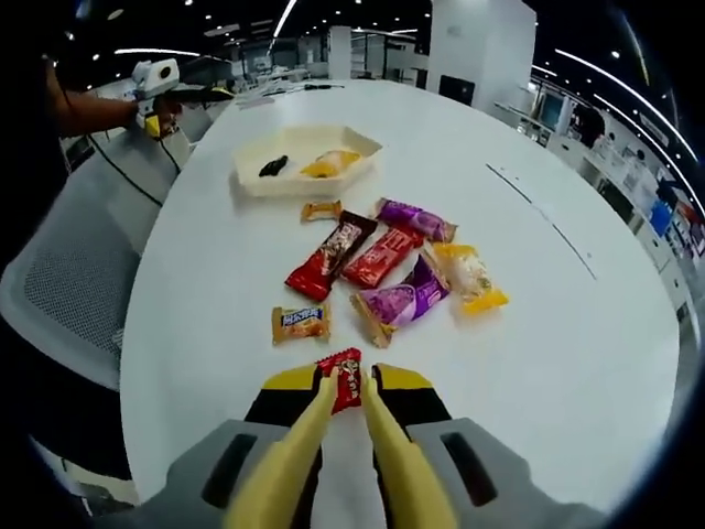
**Give a pixel on a yellow pack, and its distance along the optical axis in metres.**
467,277, 0.17 m

**Which has the lower depth value, point 179,368 or point 153,313?**
point 179,368

**Give the pixel coordinates of a small red candy.**
343,376

**How far is the cream hexagonal tray from me, looking through this camera in metres? A rough figure will do. Number only.**
0.33

**What's the camera depth reading for the orange pack at 299,323 in metres? A rough figure will do. Number only.**
0.16

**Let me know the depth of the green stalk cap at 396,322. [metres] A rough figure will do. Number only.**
Not found.

